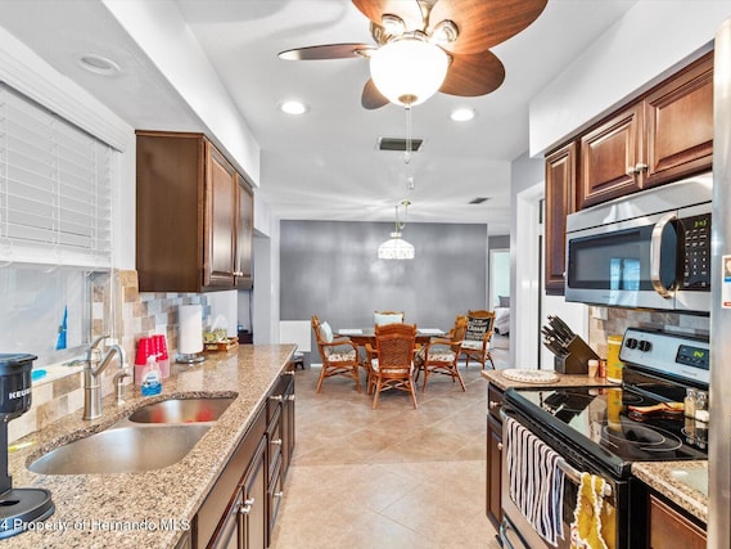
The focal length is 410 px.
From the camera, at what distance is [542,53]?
1864mm

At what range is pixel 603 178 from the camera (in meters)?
1.83

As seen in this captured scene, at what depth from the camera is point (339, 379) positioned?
5.88 meters

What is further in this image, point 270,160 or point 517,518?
point 270,160

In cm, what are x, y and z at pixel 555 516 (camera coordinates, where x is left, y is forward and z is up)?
(-65, 139, -82)

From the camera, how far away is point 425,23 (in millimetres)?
1269

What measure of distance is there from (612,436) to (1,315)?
81.8 inches

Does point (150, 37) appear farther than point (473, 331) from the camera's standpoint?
No

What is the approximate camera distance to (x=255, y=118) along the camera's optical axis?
2.69m

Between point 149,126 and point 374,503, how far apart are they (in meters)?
2.50

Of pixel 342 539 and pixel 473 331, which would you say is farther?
pixel 473 331

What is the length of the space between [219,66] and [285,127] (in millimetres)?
848

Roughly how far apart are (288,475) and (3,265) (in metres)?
2.29

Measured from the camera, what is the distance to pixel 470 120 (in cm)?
264

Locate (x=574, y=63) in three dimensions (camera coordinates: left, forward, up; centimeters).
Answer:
(-98, 192, 99)

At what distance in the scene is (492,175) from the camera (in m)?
4.09

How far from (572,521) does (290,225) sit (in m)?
6.18

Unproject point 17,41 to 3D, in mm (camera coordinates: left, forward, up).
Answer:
(1063, 1283, 711)

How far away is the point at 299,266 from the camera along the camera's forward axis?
695 cm

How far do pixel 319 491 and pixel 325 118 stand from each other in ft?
8.04

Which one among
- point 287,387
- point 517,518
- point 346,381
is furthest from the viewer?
point 346,381

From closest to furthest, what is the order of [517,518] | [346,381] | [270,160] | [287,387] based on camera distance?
1. [517,518]
2. [287,387]
3. [270,160]
4. [346,381]

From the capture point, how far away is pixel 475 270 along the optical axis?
727 cm
